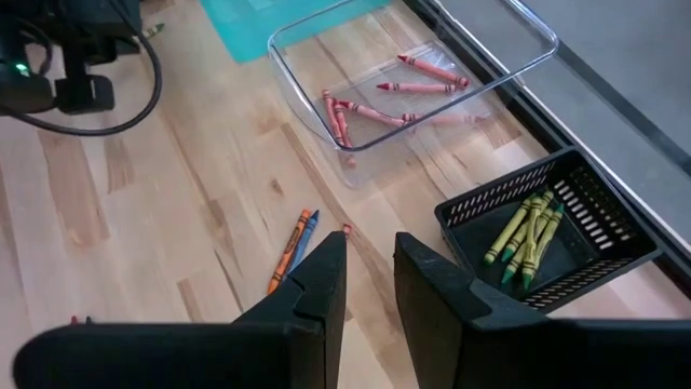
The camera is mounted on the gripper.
Which object is closer to the gripper's fingertips, the black basket at <600, 244> or the orange crayon at <298, 228>?
Answer:
orange crayon
To bring the red crayon at <423, 65> to the black basket at <600, 244>, should the robot move it toward the left or the right side of the image?
Answer:
right
If the orange crayon at <298, 228> is your reference, is the red crayon at <423, 65> up or down in this image?
Answer:
up
